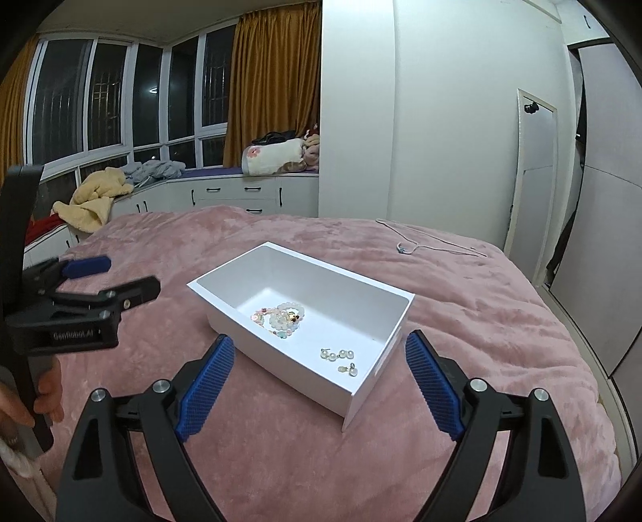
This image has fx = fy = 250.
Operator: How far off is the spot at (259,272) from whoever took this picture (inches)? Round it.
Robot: The depth is 18 in.
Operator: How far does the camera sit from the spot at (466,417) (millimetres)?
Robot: Close to 61 mm.
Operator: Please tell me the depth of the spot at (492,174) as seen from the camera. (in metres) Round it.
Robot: Roughly 1.12 m.
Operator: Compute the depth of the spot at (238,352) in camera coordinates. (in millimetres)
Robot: I'd estimate 350 mm.
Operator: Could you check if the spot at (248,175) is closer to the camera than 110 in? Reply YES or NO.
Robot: YES
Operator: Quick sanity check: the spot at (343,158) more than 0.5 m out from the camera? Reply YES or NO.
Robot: YES
